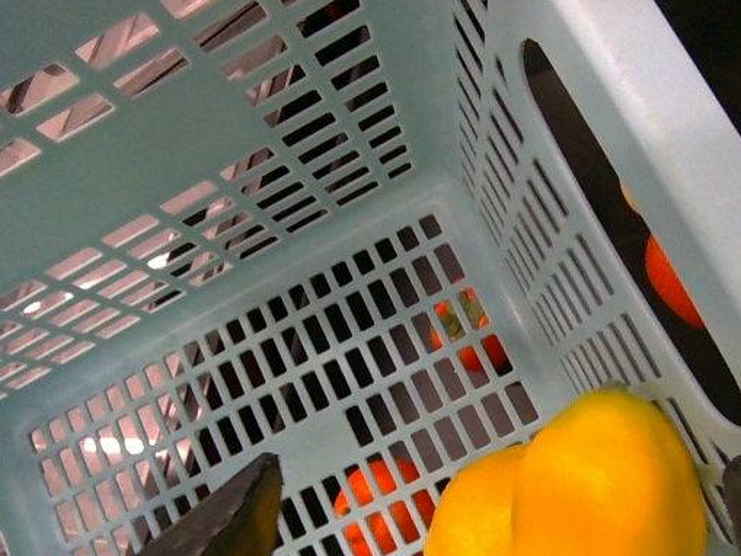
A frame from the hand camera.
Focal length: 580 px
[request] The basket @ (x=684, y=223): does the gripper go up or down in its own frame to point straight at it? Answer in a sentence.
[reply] In the tool frame, pointing straight at the basket @ (x=684, y=223) requires the gripper to move up.
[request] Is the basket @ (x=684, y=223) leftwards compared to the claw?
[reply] No
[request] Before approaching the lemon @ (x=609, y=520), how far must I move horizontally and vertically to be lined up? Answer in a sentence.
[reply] To line the gripper up with the lemon @ (x=609, y=520), it should move 3.9 centimetres right and 6.0 centimetres down.
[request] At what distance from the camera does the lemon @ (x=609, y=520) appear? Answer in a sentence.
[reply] The range from the camera to the lemon @ (x=609, y=520) is 17.1 centimetres.
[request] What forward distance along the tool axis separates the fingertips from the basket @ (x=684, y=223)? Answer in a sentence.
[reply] The remaining forward travel before the fingers are even with the basket @ (x=684, y=223) is 3.4 centimetres.
